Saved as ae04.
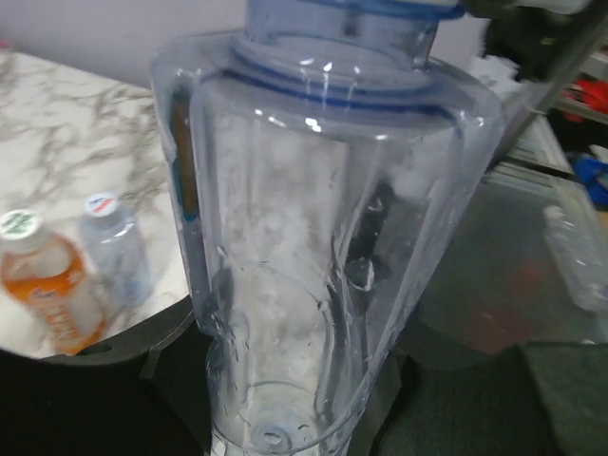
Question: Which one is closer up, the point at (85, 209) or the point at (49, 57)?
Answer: the point at (85, 209)

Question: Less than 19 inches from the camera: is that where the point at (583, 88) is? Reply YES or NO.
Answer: NO

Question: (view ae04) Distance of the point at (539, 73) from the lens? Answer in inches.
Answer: 15.2 inches

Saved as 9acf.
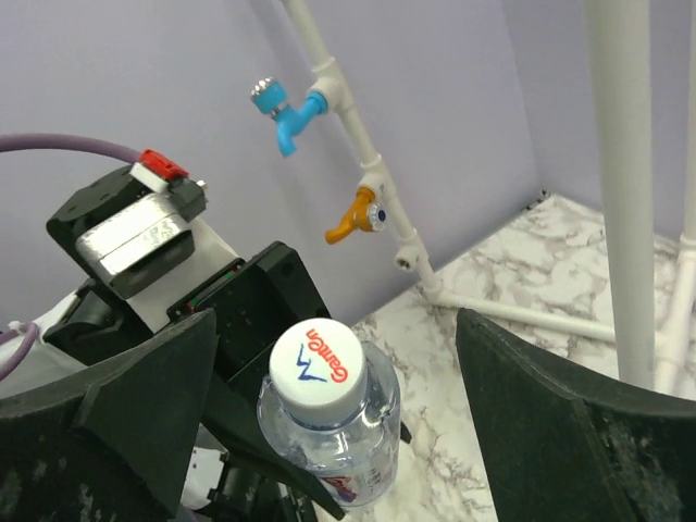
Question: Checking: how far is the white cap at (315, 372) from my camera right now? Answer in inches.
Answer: 5.3 inches

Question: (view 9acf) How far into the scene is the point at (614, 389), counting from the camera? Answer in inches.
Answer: 3.0 inches

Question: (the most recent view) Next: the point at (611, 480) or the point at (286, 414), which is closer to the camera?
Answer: the point at (611, 480)

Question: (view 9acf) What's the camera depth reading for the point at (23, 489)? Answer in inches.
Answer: 2.5 inches

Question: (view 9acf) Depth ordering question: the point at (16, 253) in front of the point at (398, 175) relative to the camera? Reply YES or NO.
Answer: YES

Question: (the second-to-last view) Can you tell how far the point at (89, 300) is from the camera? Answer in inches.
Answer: 15.0 inches

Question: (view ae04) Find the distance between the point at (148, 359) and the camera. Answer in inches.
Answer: 2.6 inches

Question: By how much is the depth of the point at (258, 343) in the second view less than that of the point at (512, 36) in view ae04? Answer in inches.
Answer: 5.8 inches

